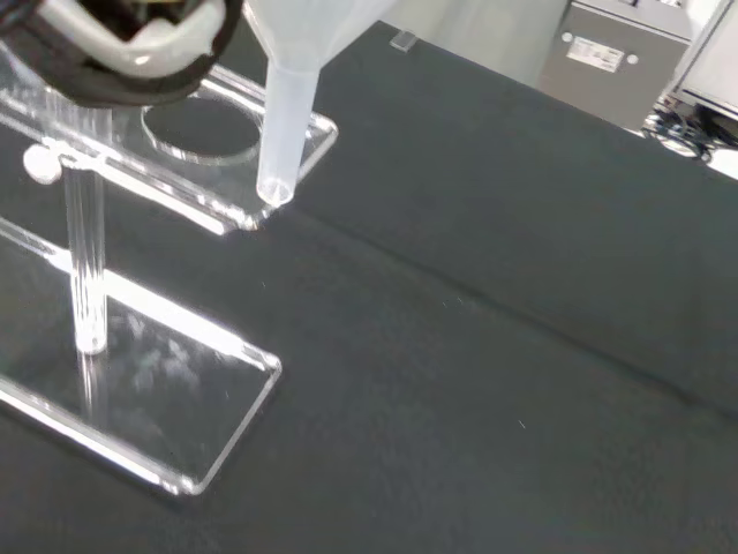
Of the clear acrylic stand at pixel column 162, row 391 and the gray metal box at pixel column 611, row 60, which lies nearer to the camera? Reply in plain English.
The clear acrylic stand is in front.
